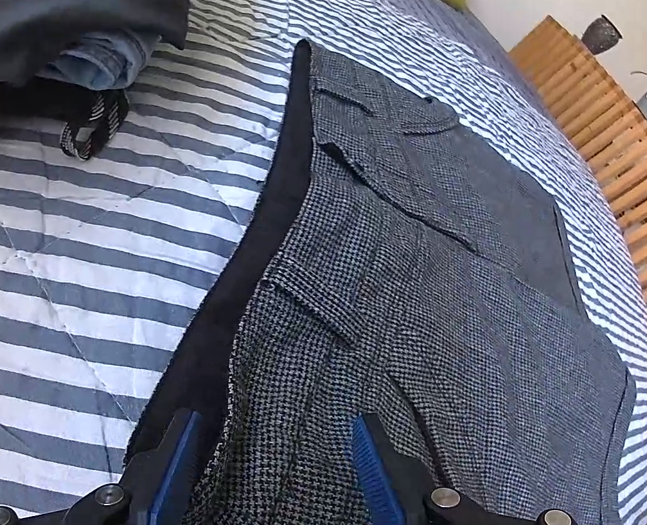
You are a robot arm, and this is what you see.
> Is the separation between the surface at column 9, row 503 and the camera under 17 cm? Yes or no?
Yes
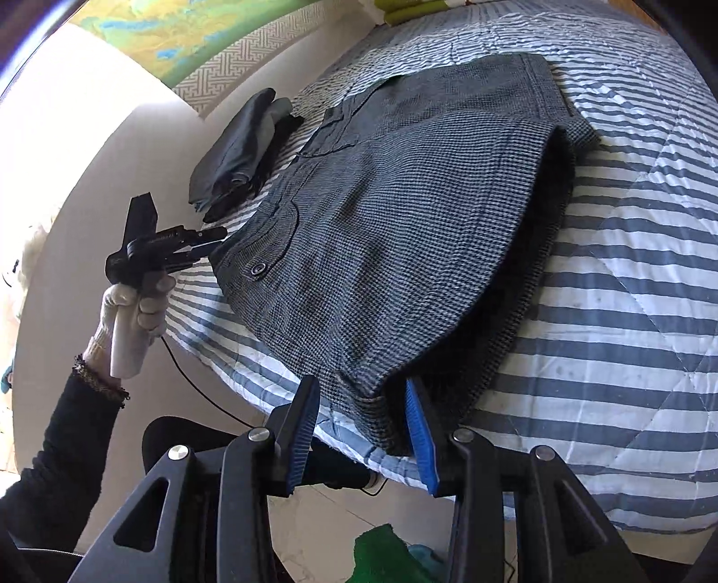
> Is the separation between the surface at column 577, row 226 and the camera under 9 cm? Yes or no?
No
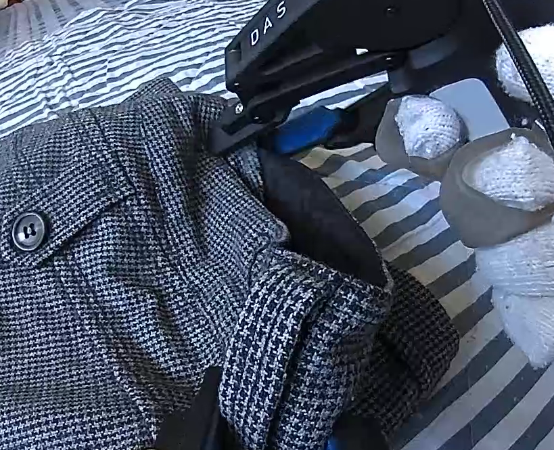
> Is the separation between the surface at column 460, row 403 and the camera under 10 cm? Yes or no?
No
